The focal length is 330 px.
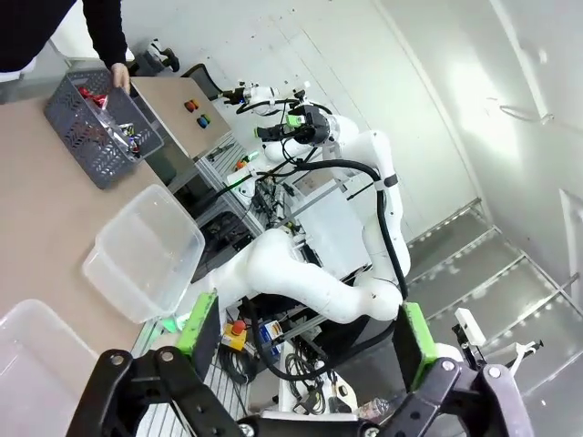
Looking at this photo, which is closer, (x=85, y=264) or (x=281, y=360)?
(x=85, y=264)

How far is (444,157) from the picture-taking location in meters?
3.658

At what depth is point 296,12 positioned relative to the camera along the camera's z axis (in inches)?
114.95

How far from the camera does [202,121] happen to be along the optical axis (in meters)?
2.125

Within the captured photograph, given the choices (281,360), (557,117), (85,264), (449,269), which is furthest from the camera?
(449,269)

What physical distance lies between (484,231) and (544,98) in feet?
7.231

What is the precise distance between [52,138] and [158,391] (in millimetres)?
809

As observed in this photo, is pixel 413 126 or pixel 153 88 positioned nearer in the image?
pixel 153 88

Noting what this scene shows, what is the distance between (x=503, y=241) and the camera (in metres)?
3.274

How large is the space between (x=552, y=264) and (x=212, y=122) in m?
3.478

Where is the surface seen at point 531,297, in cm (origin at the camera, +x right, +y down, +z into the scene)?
(230.7, 71.2, 252.5)

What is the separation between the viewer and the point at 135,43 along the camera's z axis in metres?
2.912

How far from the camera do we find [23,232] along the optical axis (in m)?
0.462

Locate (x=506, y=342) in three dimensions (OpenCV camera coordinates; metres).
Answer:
(1.888, 1.053, 2.341)

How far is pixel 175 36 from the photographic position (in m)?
2.940

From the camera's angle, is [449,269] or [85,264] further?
[449,269]

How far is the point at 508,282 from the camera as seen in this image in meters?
2.812

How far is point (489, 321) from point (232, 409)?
8.773 ft

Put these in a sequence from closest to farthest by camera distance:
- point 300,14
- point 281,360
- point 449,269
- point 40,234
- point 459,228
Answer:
point 40,234
point 281,360
point 300,14
point 449,269
point 459,228

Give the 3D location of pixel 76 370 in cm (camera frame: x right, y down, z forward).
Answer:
(-35.6, 24.3, 42.5)

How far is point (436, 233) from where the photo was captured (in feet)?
13.040

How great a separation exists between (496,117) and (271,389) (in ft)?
9.235

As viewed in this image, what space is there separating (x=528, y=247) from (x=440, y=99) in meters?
1.944
